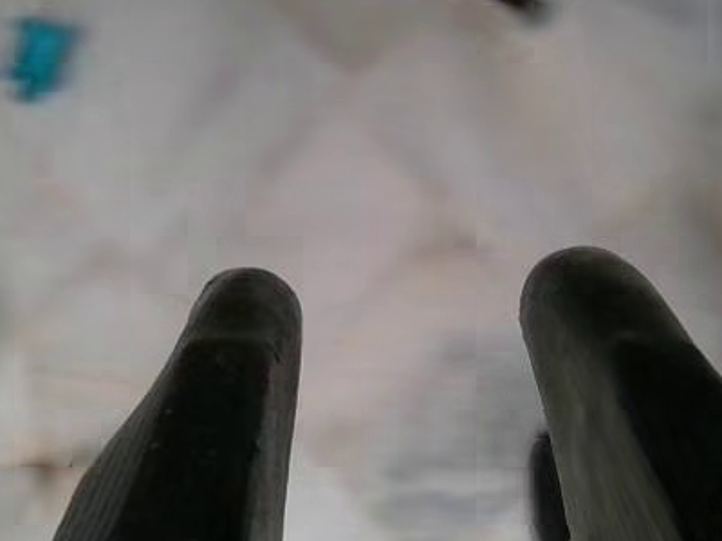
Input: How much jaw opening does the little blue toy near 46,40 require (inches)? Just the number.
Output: 2.4
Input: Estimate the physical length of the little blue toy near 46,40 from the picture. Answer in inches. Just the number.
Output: 3.6
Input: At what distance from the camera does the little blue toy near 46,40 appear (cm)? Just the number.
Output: 79.2
